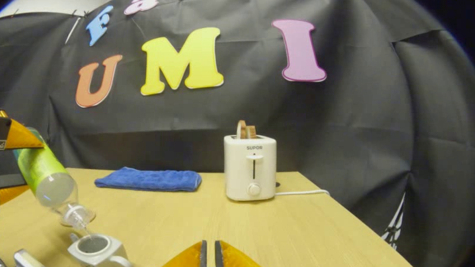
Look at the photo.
how wide is the white toaster, more than 3 in? Reply YES or NO. YES
